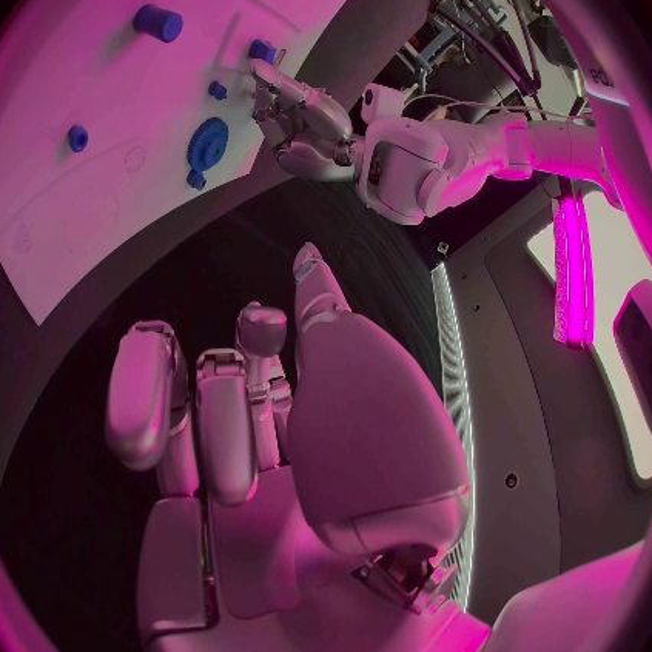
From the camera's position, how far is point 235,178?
12.79 inches

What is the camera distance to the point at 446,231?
2460 mm

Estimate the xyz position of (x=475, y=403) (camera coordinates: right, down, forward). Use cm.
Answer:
(108.3, 42.4, 123.5)

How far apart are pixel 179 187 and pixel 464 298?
2.423 metres

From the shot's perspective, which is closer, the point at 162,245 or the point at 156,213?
the point at 156,213

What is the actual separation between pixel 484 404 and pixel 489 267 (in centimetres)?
140.8

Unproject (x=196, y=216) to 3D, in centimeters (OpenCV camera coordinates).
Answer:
(-22.7, -16.1, 30.8)

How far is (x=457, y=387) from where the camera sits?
4.676 ft

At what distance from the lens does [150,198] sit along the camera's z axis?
0.172 meters

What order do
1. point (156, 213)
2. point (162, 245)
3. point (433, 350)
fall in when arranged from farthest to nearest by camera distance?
point (433, 350) > point (162, 245) > point (156, 213)

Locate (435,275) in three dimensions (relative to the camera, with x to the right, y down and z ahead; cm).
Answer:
(147.9, -56.2, 257.7)

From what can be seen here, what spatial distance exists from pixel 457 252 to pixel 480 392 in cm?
189.3

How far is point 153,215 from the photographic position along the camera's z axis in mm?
194

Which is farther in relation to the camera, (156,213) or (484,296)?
(484,296)

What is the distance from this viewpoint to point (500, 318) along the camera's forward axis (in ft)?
4.807

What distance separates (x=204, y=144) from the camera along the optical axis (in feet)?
0.606

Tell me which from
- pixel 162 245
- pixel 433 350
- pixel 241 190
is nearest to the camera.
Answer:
pixel 162 245

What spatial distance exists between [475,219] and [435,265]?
836mm

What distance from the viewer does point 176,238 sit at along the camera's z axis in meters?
0.288

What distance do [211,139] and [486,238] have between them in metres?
3.146

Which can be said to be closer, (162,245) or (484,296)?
(162,245)

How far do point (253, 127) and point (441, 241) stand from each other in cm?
287.5

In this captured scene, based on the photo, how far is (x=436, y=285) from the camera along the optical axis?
7.937ft
